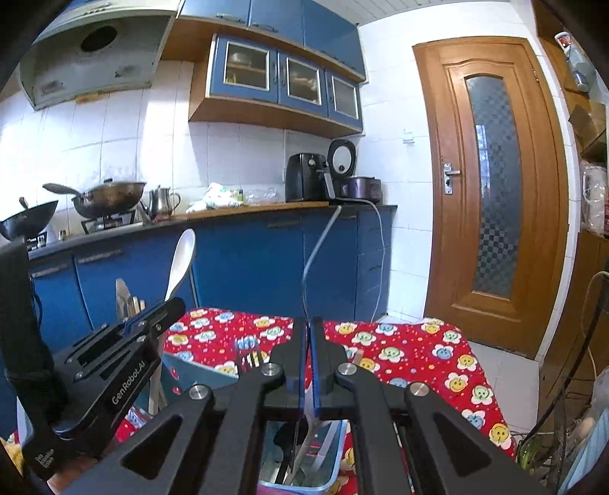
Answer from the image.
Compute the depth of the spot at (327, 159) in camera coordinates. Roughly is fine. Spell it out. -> One hundred thirty-eight centimetres
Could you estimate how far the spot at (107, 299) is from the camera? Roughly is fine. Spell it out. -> Forty-nine centimetres
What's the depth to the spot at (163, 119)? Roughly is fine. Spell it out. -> Eighty-six centimetres
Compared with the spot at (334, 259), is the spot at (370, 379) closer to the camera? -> Yes
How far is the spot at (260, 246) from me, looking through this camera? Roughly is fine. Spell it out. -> Eighty-three centimetres
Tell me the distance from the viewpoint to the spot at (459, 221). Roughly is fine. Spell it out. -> One hundred eight centimetres
